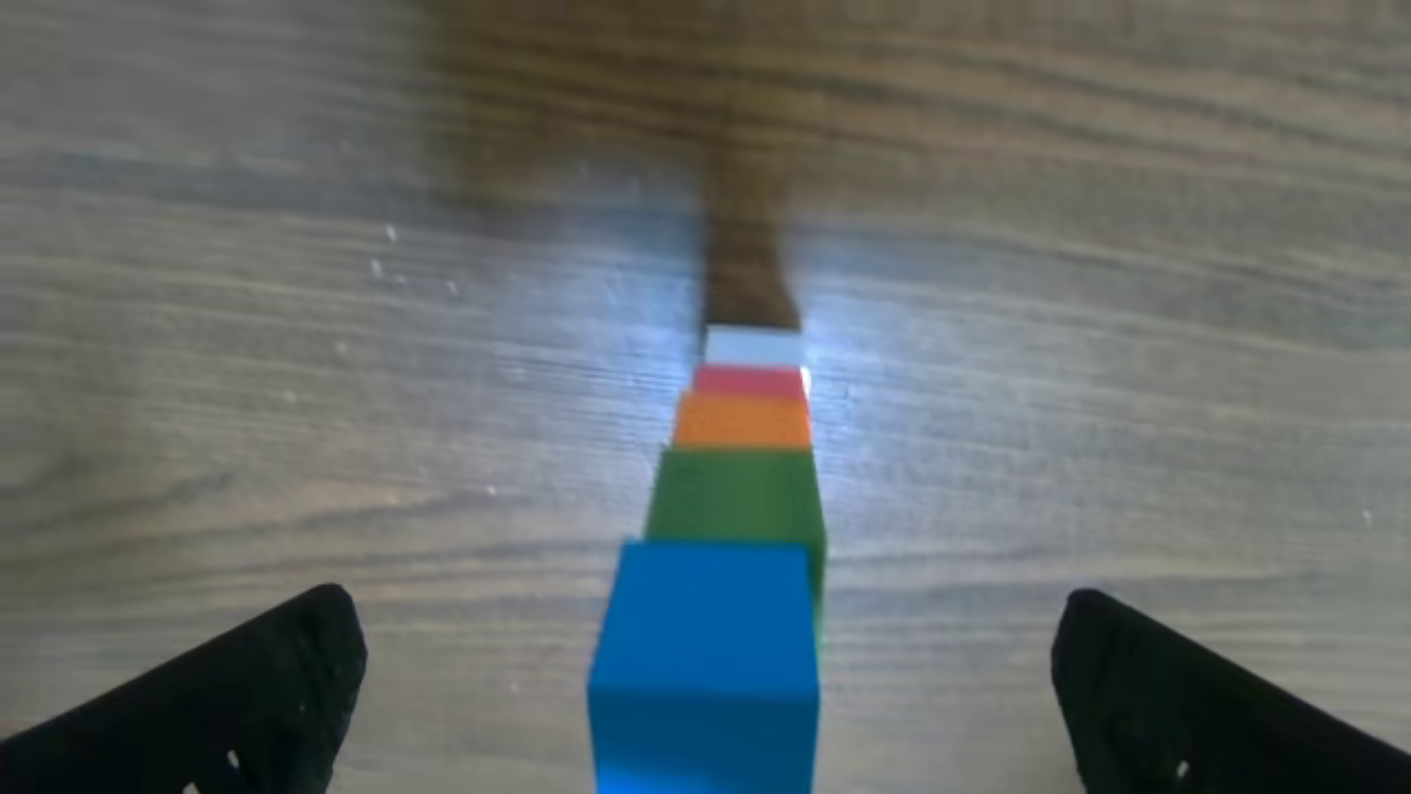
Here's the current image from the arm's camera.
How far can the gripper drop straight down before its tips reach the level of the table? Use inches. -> 4.3 inches
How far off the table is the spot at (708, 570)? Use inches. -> 4.1 inches
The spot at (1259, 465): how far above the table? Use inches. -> 0.0 inches
